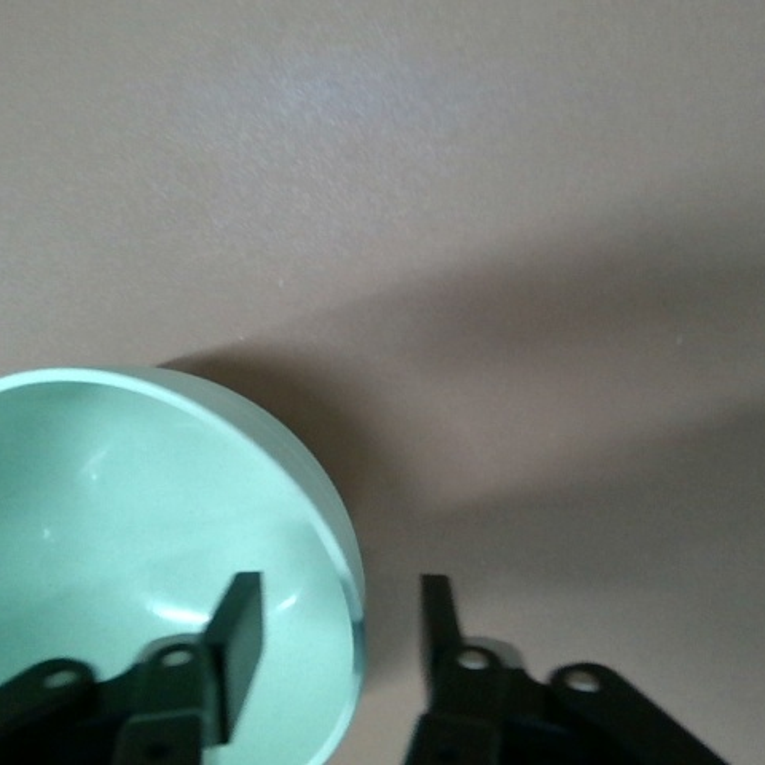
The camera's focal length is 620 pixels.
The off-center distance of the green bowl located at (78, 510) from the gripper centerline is 9.3 cm left.
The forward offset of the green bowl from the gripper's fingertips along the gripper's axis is 4.8 cm.
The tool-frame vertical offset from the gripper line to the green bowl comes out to 1.1 cm up.
